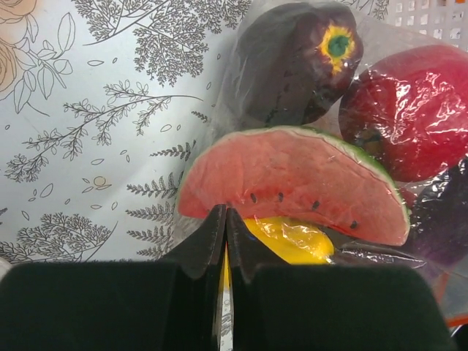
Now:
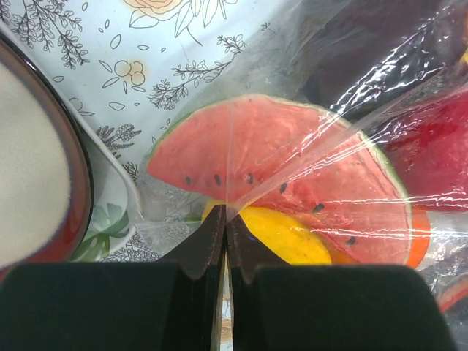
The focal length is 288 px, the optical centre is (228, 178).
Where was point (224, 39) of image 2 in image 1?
[70, 105]
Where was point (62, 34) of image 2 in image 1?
out of view
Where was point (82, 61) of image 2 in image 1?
out of view
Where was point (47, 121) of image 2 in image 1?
out of view
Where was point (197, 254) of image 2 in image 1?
on the gripper
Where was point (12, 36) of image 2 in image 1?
out of view
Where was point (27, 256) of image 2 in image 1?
out of view
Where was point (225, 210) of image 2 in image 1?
on the gripper
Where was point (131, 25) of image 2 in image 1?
out of view
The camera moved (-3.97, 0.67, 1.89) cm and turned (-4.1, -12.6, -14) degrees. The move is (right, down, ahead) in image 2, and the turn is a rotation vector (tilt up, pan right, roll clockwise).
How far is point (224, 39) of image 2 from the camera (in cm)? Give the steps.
In image 1: (70, 105)
Lens distortion: small
With the camera's turn undone = (70, 105) rotated by (4.1, 12.6, 14) degrees = (164, 63)
Shift in x = 164 − 224 = -60 px
Pixels from centre = 164 − 228 = -64 px
Depth = (focal length × move right − pixels from centre × move ahead) ÷ shift = (288 × (-3.97) − (-64) × 1.89) ÷ (-60) = (-1143.36 − (-120.96)) ÷ (-60) = -1022.4 ÷ (-60) = 17.0 cm
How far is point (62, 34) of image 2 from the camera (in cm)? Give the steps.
In image 1: out of view, so can't triangulate
Depth ≈ 15.4 cm
